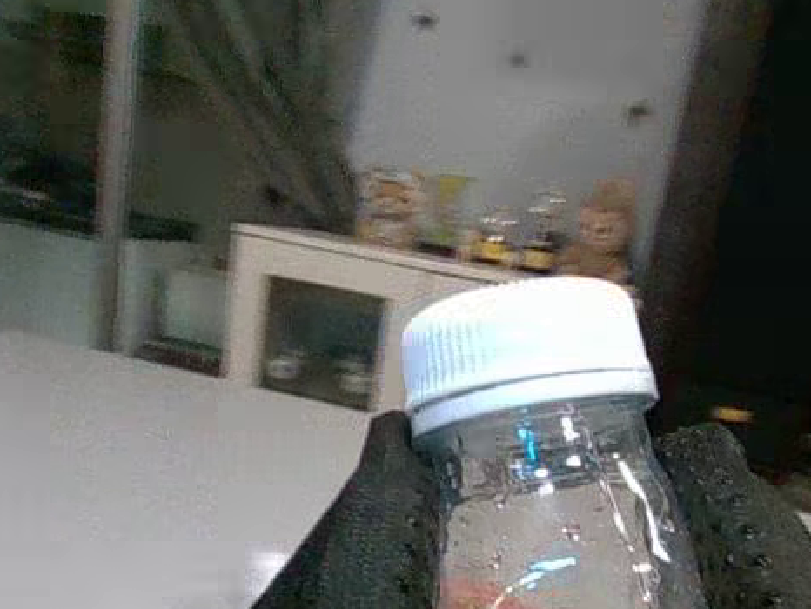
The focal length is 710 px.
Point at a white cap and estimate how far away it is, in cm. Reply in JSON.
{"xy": [549, 340], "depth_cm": 8.3}
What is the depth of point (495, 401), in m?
0.082
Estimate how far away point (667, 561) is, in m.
0.082
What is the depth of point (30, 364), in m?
0.869
